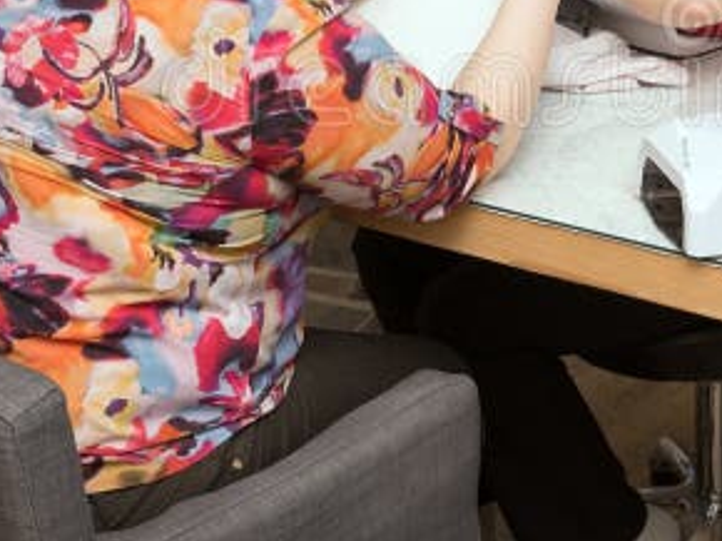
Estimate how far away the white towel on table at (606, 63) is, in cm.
243.9
